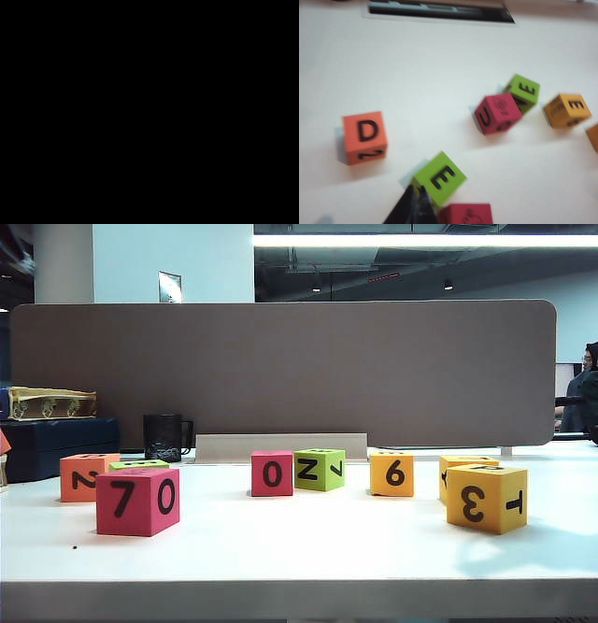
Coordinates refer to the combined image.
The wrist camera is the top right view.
- State whether the orange cube seen at (365,137) appears left or right of the gripper.
= left
- Estimate the distance from the fingertips to the lime cube seen at (439,177). (Unit: inches)
= 7.9
- Forward gap along the gripper's axis between gripper tips and the orange cube seen at (365,137) in inches?
= 6.7
